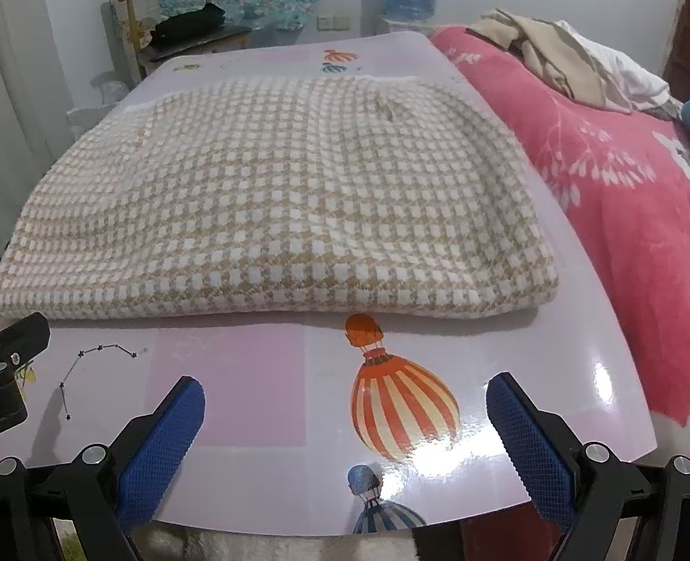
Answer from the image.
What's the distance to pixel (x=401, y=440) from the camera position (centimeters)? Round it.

16

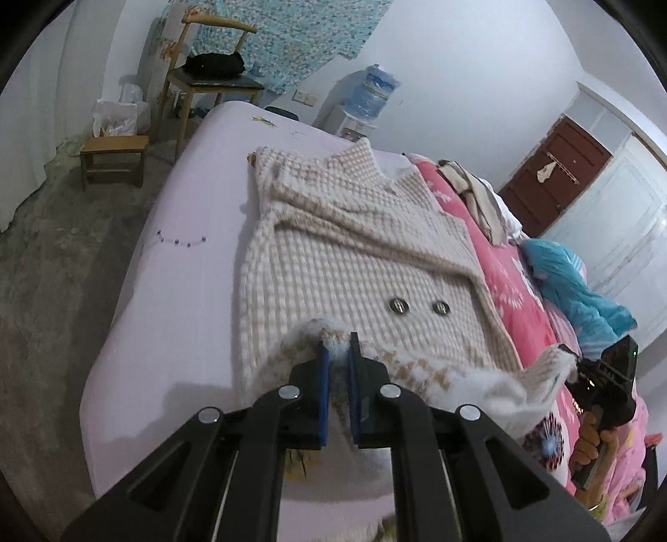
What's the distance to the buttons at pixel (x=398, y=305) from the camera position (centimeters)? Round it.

28

